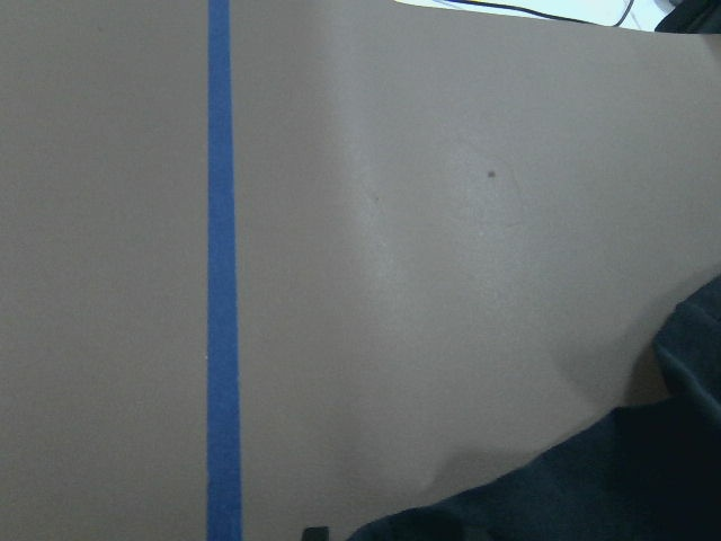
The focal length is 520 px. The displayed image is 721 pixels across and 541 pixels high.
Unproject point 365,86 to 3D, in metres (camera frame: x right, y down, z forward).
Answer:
(0.002, -0.090, 0.251)

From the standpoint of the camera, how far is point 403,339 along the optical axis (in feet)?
0.632

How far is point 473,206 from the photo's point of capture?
0.230m

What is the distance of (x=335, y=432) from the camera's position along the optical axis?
17.2 centimetres

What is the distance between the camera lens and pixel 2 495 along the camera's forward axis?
14.5cm

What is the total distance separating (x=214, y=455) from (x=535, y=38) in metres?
0.274

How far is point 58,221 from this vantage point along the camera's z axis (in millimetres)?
187

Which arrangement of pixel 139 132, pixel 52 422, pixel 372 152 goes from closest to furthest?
pixel 52 422 < pixel 139 132 < pixel 372 152

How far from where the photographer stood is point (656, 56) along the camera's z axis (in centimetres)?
31.5

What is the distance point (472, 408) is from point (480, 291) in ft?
0.158

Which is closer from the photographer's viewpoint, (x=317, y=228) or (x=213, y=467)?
(x=213, y=467)

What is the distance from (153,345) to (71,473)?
1.71 inches

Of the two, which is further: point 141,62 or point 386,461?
point 141,62

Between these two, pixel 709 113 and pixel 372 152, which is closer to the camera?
pixel 372 152

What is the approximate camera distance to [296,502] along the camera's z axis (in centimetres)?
16.0

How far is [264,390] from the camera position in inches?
6.83

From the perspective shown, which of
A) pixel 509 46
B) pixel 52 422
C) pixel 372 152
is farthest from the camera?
pixel 509 46

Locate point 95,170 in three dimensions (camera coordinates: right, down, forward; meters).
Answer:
(-0.101, -0.039, 0.200)

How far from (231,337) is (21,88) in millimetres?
138

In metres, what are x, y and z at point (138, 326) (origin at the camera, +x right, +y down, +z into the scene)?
(-0.075, 0.018, 0.175)

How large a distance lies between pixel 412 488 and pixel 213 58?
7.88 inches

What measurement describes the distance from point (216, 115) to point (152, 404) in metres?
0.124

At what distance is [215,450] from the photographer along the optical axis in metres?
0.162
